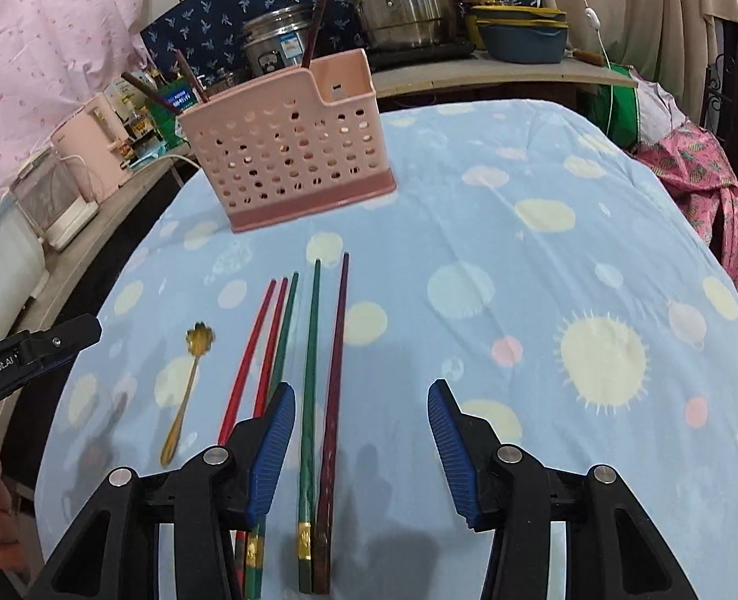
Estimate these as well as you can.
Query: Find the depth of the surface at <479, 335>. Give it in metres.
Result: I'd say 0.197 m.
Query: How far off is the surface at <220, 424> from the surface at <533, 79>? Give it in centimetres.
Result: Straight line: 74.3 cm.
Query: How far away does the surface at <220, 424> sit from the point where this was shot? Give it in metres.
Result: Around 0.197 m.
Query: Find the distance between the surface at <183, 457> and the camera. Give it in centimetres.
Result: The depth is 18.4 cm.
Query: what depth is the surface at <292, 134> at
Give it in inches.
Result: Approximately 10.7 in.
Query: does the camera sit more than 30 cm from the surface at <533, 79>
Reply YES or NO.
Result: YES
